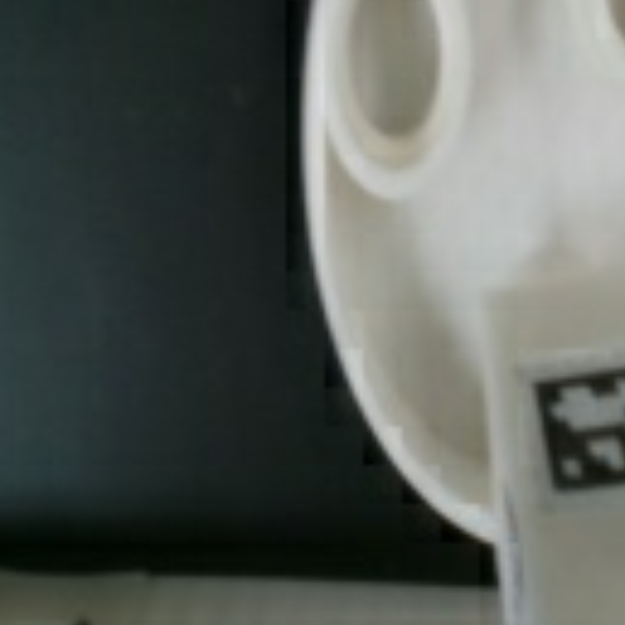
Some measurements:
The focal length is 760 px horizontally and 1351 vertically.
Q1. I'd like the distance from the camera to the surface at (157, 462). Answer in m.
A1. Its depth is about 0.210m.

Q2. For this image, determine the depth of the surface at (390, 16). Answer in m.
A2. About 0.178m.

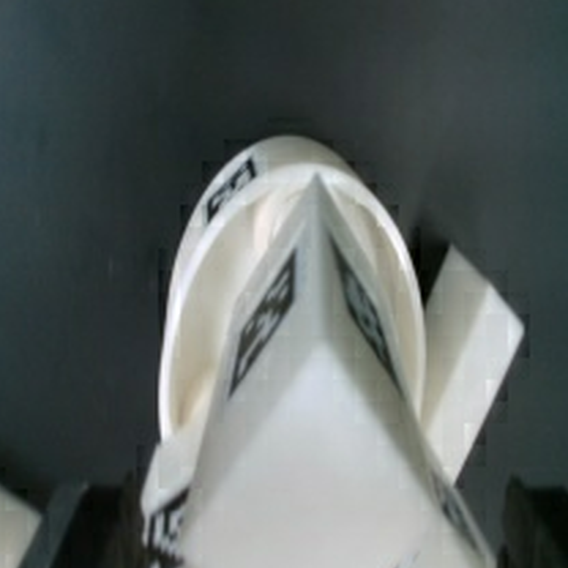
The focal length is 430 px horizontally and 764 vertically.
Q3. I'd like the distance from the camera to the surface at (279, 137). Answer in m.
A3. Its depth is about 0.170m.

Q4. For this image, determine the depth of the leg seen at (312, 424). Answer in m.
A4. About 0.070m.

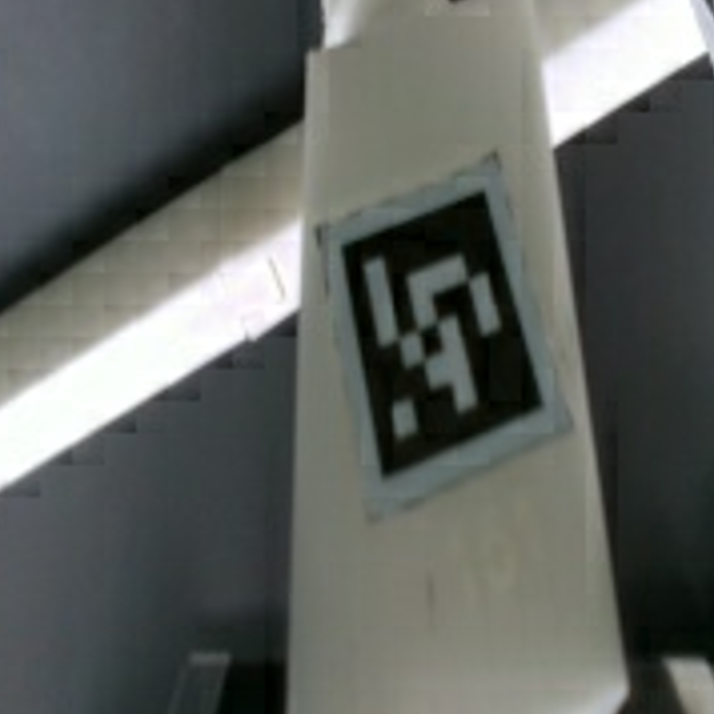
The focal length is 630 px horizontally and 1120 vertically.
Q5. I'd like the distance from the camera to the bar seen at (106, 342). Answer in m.
A5. Its depth is about 0.216m.

Q6. For this image, determine the depth of the surface at (114, 595). Answer in m.
A6. About 0.329m.

